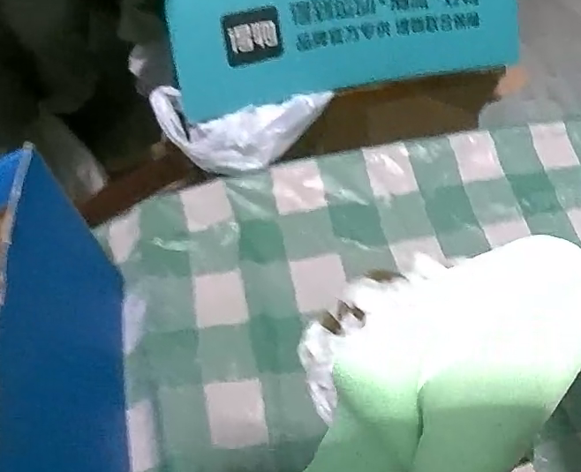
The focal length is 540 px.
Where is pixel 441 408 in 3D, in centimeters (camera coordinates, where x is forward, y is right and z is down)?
(10.4, 3.1, 3.5)

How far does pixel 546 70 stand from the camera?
105.4cm

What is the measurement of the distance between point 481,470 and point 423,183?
259 millimetres

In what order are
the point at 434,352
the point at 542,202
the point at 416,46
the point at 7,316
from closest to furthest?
the point at 434,352
the point at 7,316
the point at 542,202
the point at 416,46

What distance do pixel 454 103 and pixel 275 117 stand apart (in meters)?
0.208

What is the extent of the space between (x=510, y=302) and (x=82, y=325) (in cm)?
18.9

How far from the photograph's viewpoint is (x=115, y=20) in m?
0.541

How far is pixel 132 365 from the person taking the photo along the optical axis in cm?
27.1

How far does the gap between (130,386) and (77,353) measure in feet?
0.164

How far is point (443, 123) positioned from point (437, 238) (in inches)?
12.69

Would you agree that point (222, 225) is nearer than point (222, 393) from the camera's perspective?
No

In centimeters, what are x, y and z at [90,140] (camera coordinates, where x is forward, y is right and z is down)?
(81.3, -31.9, -16.0)

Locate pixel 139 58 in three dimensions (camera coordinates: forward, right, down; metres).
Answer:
(0.599, -0.183, -0.211)

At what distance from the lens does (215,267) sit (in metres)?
0.305

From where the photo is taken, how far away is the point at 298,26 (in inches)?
18.69

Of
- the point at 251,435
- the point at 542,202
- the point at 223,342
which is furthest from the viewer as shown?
the point at 542,202

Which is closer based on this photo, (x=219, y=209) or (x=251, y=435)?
(x=251, y=435)

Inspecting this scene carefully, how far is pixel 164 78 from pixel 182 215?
31.9cm

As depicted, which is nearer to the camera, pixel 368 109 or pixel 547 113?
pixel 368 109

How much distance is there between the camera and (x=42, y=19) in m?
0.488

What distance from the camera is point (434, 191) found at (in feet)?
1.074

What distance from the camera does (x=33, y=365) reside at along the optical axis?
0.181 m

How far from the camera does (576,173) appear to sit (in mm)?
328
